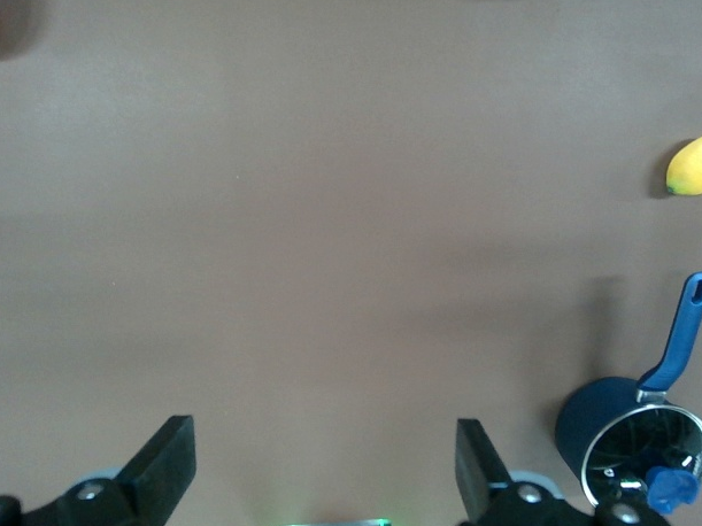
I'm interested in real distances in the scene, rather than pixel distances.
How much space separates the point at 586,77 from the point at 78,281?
2.147 ft

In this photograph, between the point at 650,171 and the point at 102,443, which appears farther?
the point at 102,443

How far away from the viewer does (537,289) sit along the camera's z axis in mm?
575

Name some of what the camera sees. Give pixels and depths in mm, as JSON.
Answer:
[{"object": "pot", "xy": [626, 432], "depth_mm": 556}]

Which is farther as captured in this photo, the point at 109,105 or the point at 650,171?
the point at 650,171

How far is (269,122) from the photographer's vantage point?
0.51 metres

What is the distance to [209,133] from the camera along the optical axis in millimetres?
509

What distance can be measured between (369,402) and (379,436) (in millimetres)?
58

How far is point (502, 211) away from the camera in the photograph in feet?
1.79

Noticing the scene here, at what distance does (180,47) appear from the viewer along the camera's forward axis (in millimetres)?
486

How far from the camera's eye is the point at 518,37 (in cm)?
49.7

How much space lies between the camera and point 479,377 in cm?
60.3

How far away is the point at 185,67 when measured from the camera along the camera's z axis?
49.0cm

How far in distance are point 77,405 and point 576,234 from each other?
68.7cm

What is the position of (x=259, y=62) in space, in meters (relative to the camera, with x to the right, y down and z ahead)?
(-0.101, -0.221, 0.492)

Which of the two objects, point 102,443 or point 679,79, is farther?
point 102,443

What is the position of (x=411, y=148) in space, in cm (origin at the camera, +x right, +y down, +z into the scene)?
(7.2, -13.4, 52.3)

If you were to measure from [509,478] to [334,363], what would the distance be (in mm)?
485
